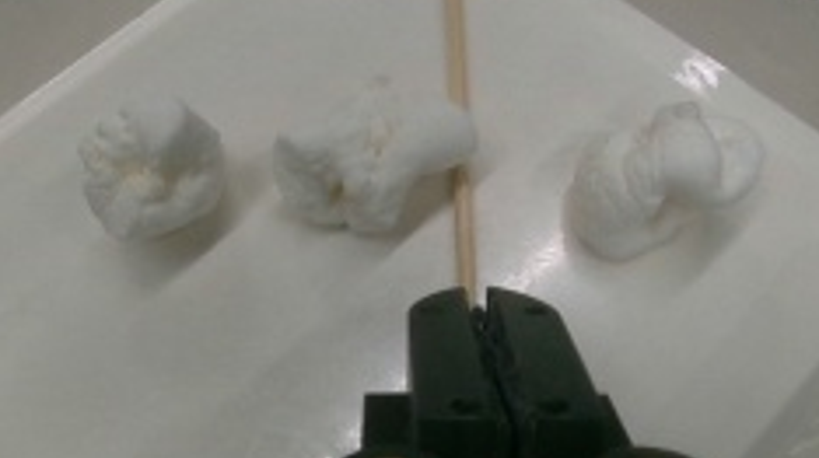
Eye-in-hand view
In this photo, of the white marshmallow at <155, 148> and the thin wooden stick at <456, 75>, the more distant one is the thin wooden stick.
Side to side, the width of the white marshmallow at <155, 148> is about 2.1 cm.
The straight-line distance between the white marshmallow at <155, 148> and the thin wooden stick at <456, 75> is 5.7 cm.
